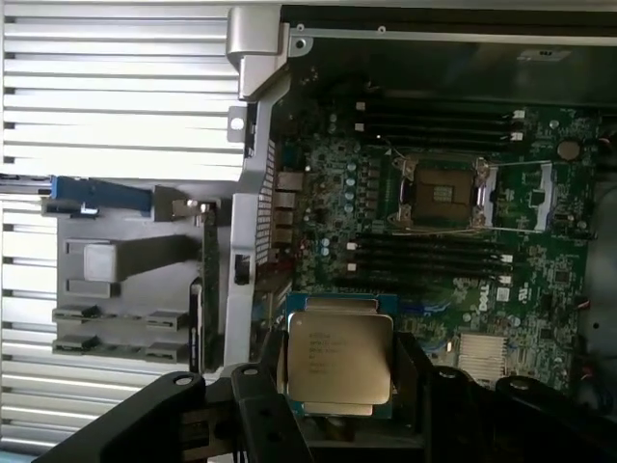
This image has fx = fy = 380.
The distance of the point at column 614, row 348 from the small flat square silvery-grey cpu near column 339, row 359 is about 0.379 m.
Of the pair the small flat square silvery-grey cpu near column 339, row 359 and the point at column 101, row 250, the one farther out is the point at column 101, row 250.
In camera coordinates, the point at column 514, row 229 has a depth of 0.373 m.
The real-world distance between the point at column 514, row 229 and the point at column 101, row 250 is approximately 0.371 m.
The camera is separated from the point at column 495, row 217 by 0.370 m.
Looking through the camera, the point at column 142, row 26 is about 0.422 m away.
